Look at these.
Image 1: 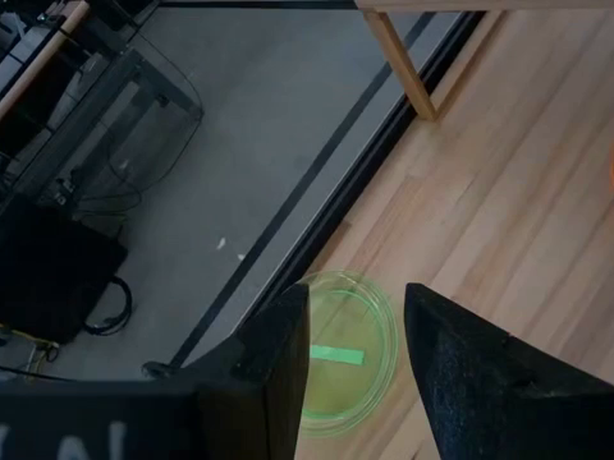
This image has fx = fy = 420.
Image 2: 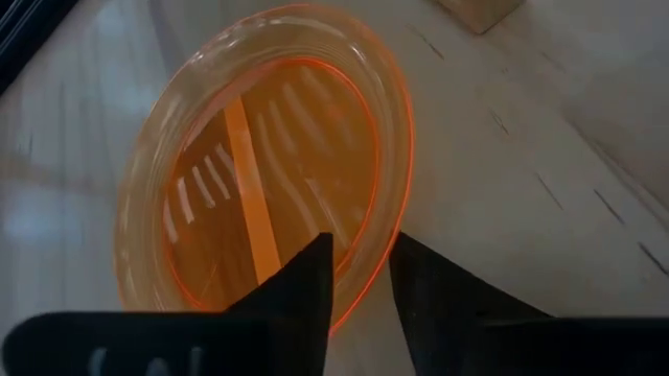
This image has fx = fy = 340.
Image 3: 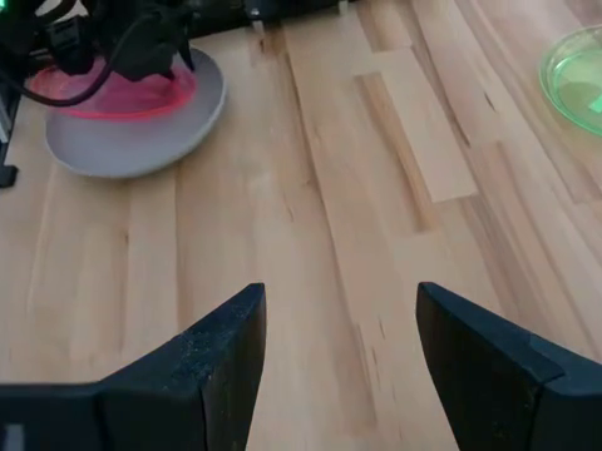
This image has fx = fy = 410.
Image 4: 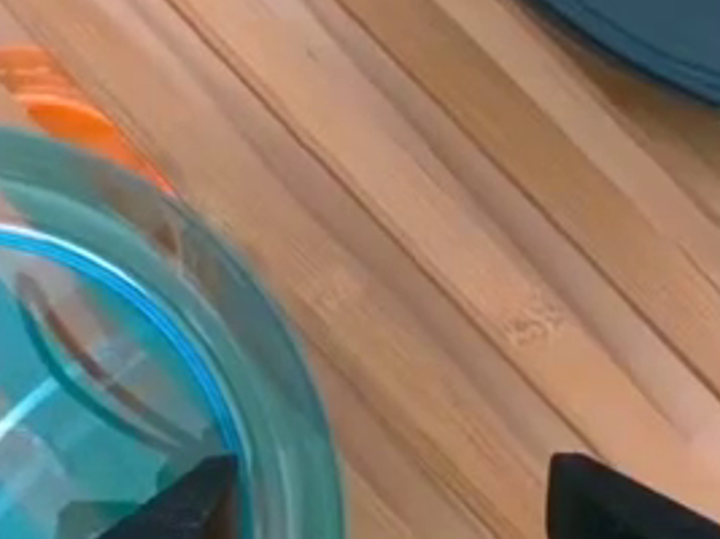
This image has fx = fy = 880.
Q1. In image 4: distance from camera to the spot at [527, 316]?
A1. 0.18 m

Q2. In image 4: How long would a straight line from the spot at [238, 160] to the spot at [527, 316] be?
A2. 0.07 m

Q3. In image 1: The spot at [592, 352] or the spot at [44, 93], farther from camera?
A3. the spot at [44, 93]

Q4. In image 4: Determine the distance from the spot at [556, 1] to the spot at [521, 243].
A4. 0.05 m

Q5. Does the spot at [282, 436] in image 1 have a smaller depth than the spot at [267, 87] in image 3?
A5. yes

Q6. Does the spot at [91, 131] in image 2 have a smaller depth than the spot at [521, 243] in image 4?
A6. no

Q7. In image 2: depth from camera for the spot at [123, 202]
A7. 0.19 m

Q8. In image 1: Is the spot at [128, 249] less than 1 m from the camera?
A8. no

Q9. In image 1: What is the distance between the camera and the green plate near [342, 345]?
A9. 0.39 m

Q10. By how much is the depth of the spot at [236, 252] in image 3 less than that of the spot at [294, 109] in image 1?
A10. 1.85 m

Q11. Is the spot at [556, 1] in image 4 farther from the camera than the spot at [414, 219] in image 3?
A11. no

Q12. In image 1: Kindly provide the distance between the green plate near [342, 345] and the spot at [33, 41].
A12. 2.70 m

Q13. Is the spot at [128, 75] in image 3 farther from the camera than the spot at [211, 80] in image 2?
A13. yes

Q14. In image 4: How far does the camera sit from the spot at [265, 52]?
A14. 0.19 m

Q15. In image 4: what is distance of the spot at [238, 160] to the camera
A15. 0.19 m

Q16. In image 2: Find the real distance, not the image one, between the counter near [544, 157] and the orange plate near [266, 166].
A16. 0.10 m

